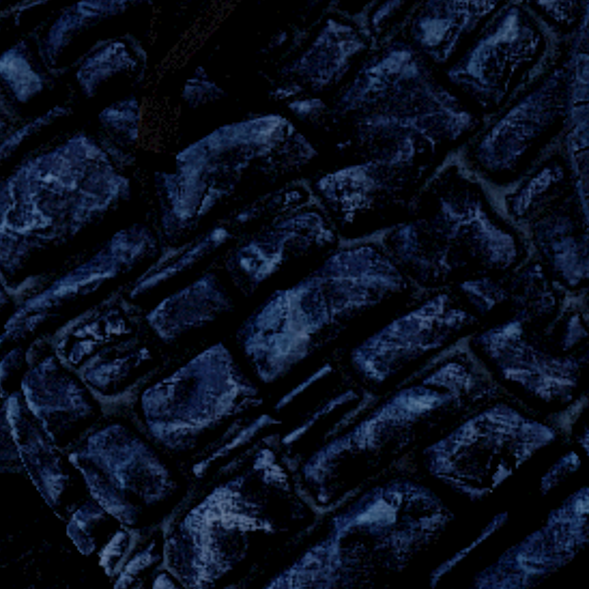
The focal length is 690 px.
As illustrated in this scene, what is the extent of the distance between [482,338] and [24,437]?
285 cm

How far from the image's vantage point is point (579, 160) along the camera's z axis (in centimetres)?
401

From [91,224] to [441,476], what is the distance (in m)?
2.48

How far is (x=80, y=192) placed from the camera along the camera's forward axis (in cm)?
444

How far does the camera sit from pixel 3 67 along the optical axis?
4.76 m

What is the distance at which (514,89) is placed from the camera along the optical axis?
167 inches

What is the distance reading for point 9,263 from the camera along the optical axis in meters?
4.52

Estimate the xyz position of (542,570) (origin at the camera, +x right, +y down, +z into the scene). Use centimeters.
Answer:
(128, 143, 323)

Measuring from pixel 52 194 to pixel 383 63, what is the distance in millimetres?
2137

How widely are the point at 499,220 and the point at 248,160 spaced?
1.56 meters

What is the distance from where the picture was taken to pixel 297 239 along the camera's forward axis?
4151 millimetres

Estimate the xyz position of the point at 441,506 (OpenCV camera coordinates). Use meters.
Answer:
(0.78, 1.12, 3.44)

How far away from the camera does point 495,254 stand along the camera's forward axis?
4.27 meters

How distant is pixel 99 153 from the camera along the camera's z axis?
178 inches

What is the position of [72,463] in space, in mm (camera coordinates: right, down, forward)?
(-1240, 1007, 4259)

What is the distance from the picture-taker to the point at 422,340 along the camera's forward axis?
385 centimetres

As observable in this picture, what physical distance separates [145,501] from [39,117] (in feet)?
7.91
